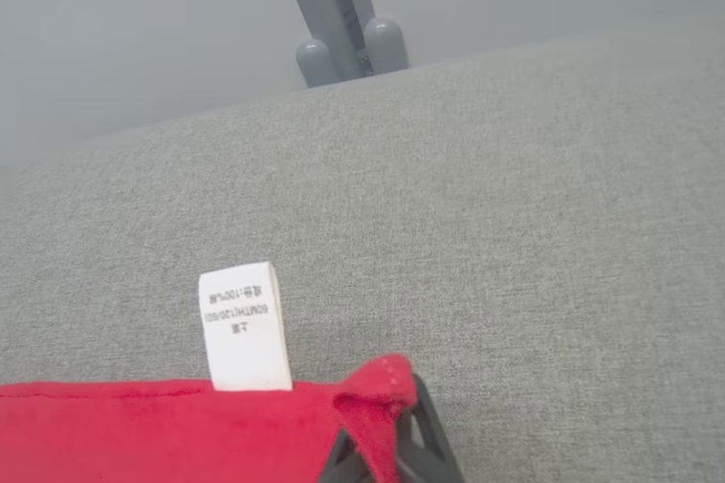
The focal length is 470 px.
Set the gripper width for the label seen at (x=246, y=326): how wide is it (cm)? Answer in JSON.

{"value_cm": 2.1}

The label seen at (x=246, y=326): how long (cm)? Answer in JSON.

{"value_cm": 3.2}

